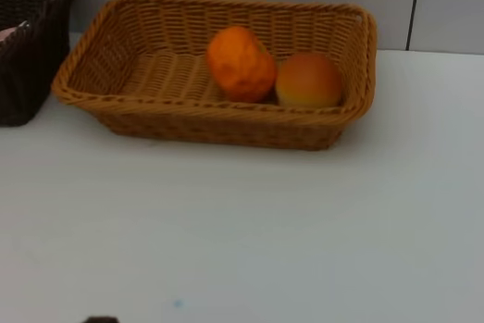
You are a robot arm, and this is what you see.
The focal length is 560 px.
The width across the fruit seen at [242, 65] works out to seven centimetres.
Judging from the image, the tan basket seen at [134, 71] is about twenty-seven centimetres long.
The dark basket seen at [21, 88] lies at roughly fifty-one centimetres from the camera.
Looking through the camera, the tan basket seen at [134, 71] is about fifty-eight centimetres away.
